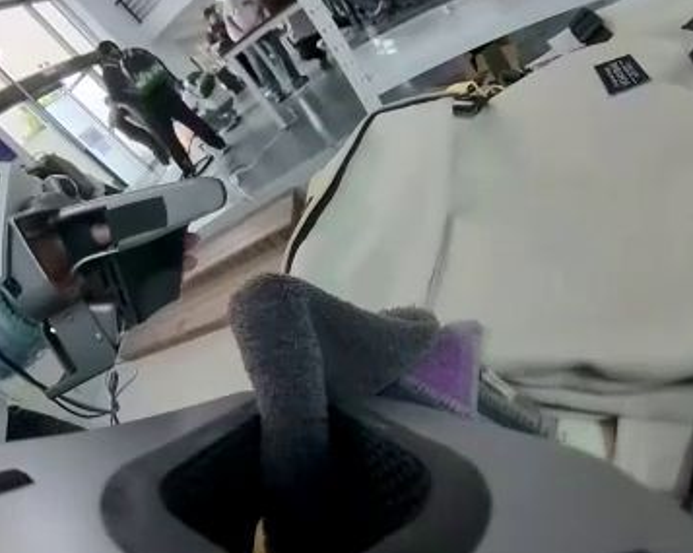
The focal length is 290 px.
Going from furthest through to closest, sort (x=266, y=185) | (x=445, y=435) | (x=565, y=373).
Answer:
(x=266, y=185)
(x=565, y=373)
(x=445, y=435)

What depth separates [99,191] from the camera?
2559 millimetres

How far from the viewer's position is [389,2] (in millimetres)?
2748

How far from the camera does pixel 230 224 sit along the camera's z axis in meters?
1.88

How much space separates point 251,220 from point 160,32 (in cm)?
607.1

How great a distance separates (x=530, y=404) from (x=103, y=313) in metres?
0.24

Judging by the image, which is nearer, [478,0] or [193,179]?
[193,179]

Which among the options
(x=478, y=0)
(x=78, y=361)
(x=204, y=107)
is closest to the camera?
(x=78, y=361)

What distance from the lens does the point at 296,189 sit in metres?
1.72

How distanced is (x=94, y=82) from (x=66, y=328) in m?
6.03

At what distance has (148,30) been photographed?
157.19 inches

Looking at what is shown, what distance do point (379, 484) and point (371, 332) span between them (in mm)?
49

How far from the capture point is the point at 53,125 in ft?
8.35

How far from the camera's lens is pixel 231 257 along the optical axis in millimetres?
1647

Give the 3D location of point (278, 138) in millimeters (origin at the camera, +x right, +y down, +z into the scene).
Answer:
(-515, -1076, 2088)

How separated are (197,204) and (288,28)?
3489 mm

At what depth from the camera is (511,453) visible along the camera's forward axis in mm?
65

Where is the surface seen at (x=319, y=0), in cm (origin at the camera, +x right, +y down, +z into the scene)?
(-4.9, -72.9, 58.6)

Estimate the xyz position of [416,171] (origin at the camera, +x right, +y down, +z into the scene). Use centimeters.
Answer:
(5.9, -8.5, 23.2)

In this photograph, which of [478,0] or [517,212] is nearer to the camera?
[517,212]

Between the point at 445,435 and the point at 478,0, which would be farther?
the point at 478,0

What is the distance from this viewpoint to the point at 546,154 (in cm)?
16.1

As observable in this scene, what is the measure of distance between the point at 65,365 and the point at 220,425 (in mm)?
170
